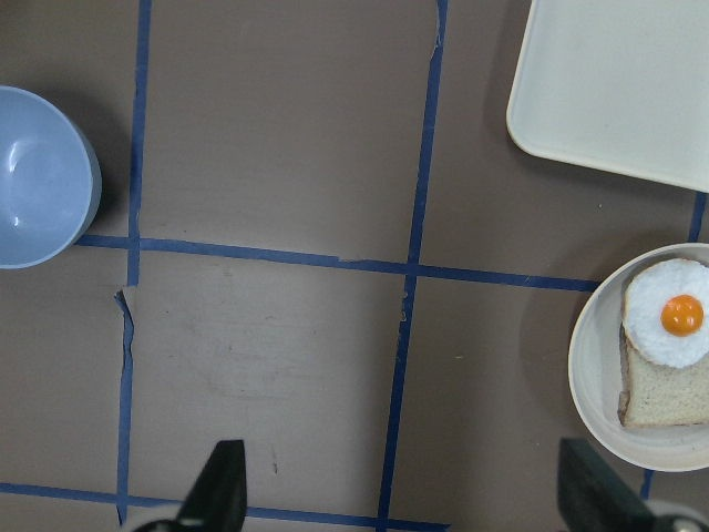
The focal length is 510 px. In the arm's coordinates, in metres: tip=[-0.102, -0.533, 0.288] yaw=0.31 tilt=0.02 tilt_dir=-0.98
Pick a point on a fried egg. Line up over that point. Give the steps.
Fried egg: pixel (666, 302)
Where the gripper would land: (370, 293)
Error right in the picture ≈ 0.244 m
Error up in the picture ≈ -0.006 m
Picture right, in the arm's axes = (cos(yaw), sin(yaw)) = (cos(0.31), sin(0.31)) = (0.952, 0.305)
Picture up, in the arm's axes = (-sin(yaw), cos(yaw)) = (-0.305, 0.952)
Move = error right * picture right + error up * picture up = 0.244 * (0.952, 0.305) + (-0.006) * (-0.305, 0.952) = (0.234, 0.069) m
Goal = tip + move = (-0.102, -0.533) + (0.234, 0.069) = (0.132, -0.464) m
Distance to move = sqrt(0.234^2 + 0.069^2) = 0.244 m
Lined up to begin with (within 0.02 m)? 0.244 >= 0.02, so no
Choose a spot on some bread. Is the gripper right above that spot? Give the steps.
Bread: pixel (660, 396)
Where the gripper would land: (370, 293)
Error right in the picture ≈ 0.251 m
Error up in the picture ≈ -0.091 m
Picture right, in the arm's axes = (cos(yaw), sin(yaw)) = (cos(0.31), sin(0.31)) = (0.952, 0.305)
Picture up, in the arm's axes = (-sin(yaw), cos(yaw)) = (-0.305, 0.952)
Move = error right * picture right + error up * picture up = 0.251 * (0.952, 0.305) + (-0.091) * (-0.305, 0.952) = (0.267, -0.010) m
Goal = tip + move = (-0.102, -0.533) + (0.267, -0.010) = (0.165, -0.543) m
Distance to move = sqrt(0.267^2 + (-0.010)^2) = 0.267 m
Lined up (within 0.02 m)? 0.267 >= 0.02, so no
